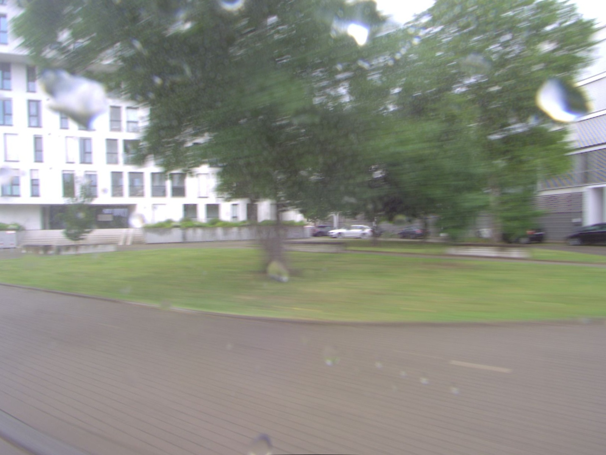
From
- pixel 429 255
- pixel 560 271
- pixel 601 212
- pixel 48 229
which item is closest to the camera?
pixel 560 271

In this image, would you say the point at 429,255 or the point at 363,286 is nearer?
the point at 363,286

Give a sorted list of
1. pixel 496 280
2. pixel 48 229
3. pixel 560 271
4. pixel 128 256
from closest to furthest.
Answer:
1. pixel 496 280
2. pixel 560 271
3. pixel 128 256
4. pixel 48 229

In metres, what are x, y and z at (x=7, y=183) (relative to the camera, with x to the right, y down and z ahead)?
(-25.51, -3.65, 32.90)

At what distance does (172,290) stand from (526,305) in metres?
6.78

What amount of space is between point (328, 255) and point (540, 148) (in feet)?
45.6

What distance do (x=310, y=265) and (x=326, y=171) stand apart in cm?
385

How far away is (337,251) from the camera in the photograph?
1581 centimetres

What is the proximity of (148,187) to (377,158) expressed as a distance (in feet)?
107

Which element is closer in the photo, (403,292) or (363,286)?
(403,292)

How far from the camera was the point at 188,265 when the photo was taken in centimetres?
1277

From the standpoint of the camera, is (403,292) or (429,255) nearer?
(403,292)

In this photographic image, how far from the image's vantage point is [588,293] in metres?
6.72

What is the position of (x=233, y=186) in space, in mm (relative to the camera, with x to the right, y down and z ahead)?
(-1569, -883, 8412)

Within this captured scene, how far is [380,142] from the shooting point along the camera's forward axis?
21.8 ft

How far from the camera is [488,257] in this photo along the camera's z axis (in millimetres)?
14385

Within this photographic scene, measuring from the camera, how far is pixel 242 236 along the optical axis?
35.3m

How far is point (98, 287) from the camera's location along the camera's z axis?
8.80m

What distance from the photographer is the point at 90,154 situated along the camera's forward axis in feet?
114

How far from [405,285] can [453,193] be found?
4.36m

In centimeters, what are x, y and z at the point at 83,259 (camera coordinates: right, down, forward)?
(-948, 132, 1631)

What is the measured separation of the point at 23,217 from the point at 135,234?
10.8 m

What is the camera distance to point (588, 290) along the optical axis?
22.7 feet
